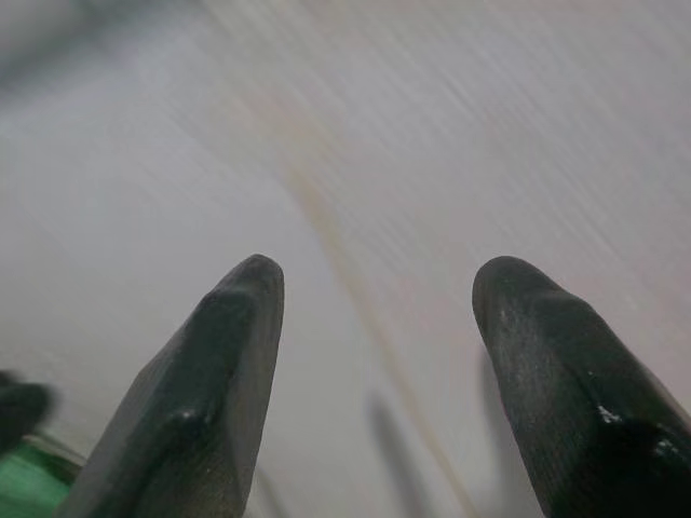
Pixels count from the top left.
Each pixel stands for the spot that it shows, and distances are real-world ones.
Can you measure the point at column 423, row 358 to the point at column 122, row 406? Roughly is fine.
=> 12 cm.
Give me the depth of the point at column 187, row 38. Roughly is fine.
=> 12 cm.
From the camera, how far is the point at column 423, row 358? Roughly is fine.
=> 16 cm.
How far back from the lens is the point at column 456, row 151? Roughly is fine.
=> 12 cm.
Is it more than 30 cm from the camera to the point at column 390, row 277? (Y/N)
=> N.
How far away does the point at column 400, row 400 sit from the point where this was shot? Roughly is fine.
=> 19 cm.
